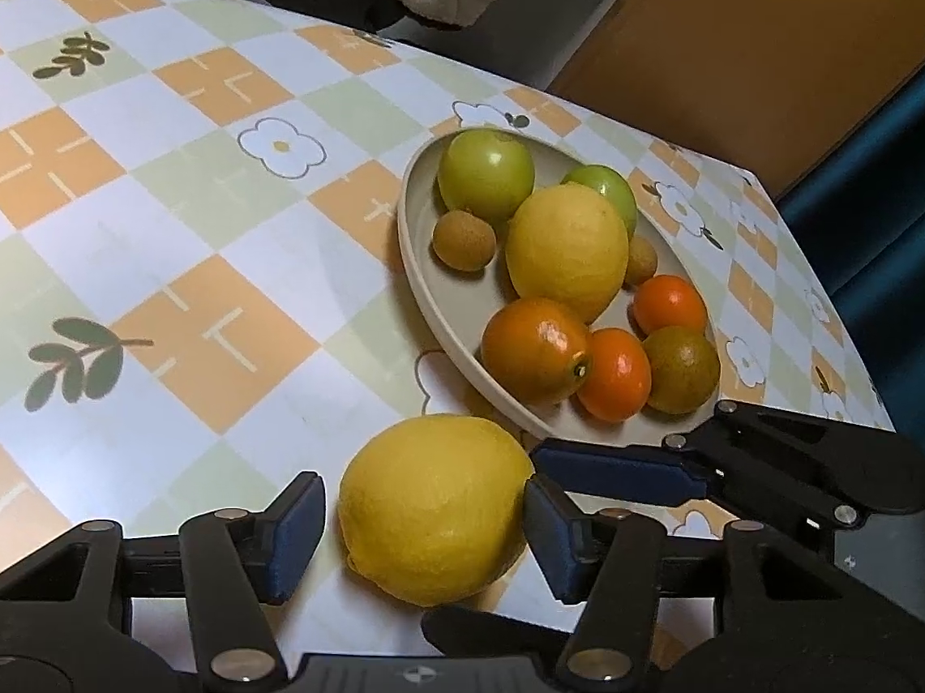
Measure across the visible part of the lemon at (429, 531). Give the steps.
Actual span ≈ 5.6 cm
Edges: (420, 607), (444, 413)
Apparent span = √((444 − 420)² + (607 − 413)²) = 195 px
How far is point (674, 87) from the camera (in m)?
0.617
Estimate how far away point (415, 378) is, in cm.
24.1
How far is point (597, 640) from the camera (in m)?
0.064
